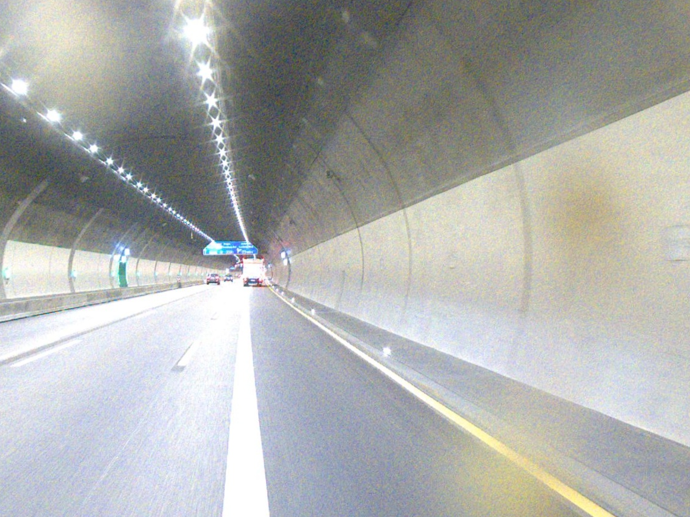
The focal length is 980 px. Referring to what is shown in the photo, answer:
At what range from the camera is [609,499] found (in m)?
6.95

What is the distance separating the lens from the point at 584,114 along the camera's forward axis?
11374 millimetres

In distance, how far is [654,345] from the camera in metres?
9.90

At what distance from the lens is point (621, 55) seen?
1005 cm

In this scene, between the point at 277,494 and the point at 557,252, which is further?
the point at 557,252

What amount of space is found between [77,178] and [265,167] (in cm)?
1167

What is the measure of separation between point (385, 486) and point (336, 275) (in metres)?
37.5

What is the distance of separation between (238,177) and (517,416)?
2082 inches

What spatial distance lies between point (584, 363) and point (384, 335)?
40.1 feet

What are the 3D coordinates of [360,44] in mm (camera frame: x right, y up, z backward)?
(276, 3828, -18504)

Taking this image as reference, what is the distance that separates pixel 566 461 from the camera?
8.01m

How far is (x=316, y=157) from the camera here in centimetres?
3372

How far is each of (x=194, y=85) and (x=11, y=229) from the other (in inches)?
800

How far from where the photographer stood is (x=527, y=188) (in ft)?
46.8

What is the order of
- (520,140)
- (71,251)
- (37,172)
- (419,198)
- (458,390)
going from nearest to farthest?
(458,390)
(520,140)
(419,198)
(37,172)
(71,251)

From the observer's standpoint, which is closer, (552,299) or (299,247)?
(552,299)

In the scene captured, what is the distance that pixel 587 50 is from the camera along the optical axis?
10.6m

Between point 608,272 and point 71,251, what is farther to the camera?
point 71,251

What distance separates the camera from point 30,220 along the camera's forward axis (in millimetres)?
52154

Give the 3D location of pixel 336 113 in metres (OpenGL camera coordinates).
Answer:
(-0.22, 3.53, -25.06)

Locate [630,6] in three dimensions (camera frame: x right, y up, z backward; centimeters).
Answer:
(264, 224, -940)

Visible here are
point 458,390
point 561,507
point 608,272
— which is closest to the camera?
point 561,507

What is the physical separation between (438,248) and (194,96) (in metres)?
18.3
